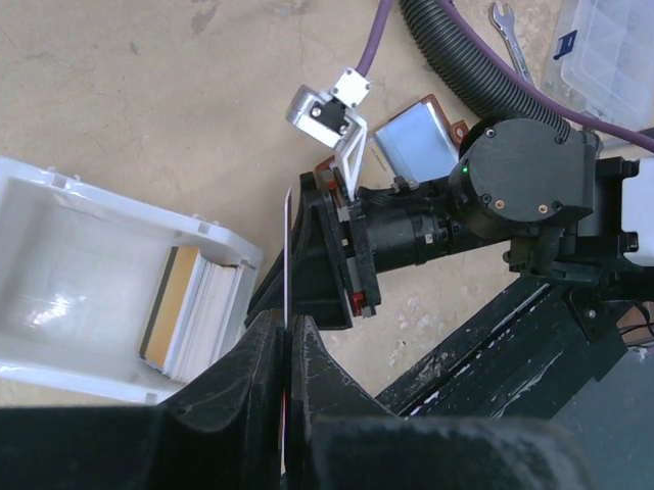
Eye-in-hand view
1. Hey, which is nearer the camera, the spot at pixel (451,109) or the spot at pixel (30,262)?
spot at pixel (30,262)
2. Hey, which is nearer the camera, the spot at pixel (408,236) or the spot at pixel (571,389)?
spot at pixel (408,236)
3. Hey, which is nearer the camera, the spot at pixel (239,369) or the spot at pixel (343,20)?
spot at pixel (239,369)
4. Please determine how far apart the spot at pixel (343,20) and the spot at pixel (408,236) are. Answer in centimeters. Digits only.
25.8
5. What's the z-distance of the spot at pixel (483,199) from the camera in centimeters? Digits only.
23.0
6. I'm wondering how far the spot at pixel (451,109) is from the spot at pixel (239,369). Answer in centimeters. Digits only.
44.6
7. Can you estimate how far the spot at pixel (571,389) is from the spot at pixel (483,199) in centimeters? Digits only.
38.2
